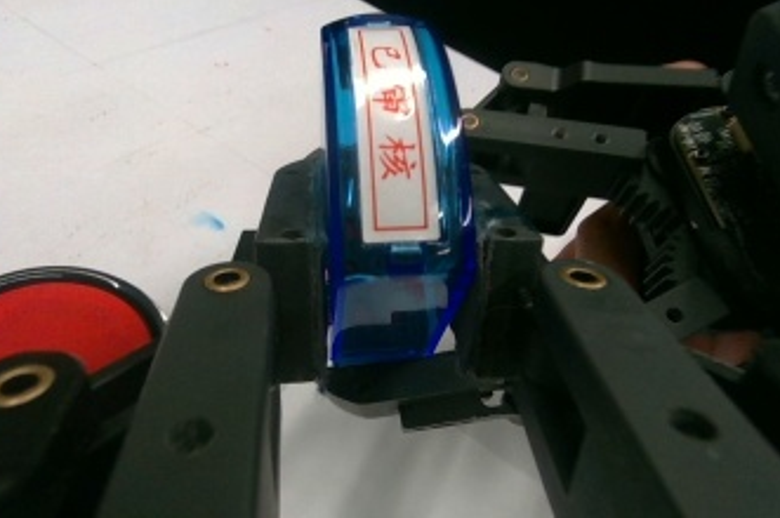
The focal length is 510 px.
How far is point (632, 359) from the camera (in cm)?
6.1
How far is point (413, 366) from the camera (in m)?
0.11
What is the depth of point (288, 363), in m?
0.09
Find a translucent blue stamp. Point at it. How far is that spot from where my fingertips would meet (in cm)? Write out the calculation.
Where the fingertips would meet: at (374, 213), depth: about 10.8 cm
Translucent blue stamp: at (401, 229), depth: about 8.8 cm
Forward = object depth - fingertip depth = 8.8 - 10.8 = -2.0 cm
Right of the fingertips: about 0.4 cm
Down from the fingertips: about 0.4 cm
Total distance = sqrt(forward^2 + right^2 + down^2) = sqrt((-2.0)^2 + 0.4^2 + 0.4^2) = 2.1 cm
